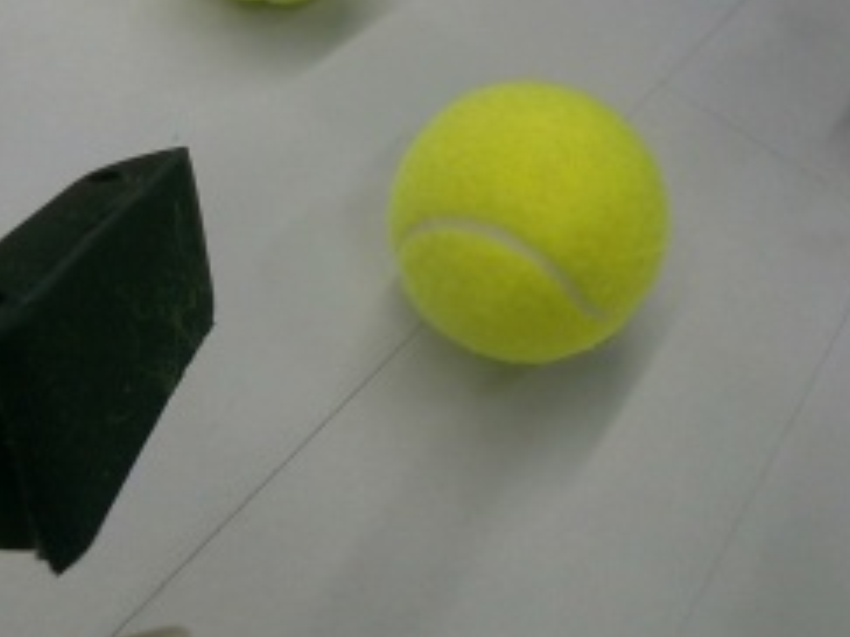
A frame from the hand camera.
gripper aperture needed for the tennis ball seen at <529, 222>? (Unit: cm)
6.2 cm

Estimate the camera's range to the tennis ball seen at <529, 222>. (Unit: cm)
15.2 cm

